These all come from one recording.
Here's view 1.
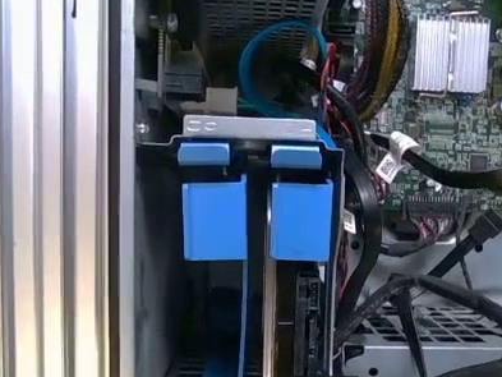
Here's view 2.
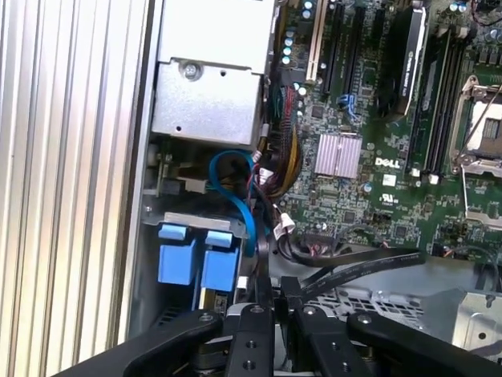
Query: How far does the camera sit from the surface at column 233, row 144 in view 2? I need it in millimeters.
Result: 198
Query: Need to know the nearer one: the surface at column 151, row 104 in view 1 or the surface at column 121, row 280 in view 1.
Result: surface at column 121, row 280 in view 1
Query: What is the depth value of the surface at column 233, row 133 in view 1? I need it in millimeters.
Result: 170
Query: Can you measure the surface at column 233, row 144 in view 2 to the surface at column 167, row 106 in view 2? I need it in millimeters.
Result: 47
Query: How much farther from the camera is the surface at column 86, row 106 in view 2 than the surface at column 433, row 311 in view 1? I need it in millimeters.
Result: 74
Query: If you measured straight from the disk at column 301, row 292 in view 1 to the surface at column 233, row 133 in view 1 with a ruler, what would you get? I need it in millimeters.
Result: 60
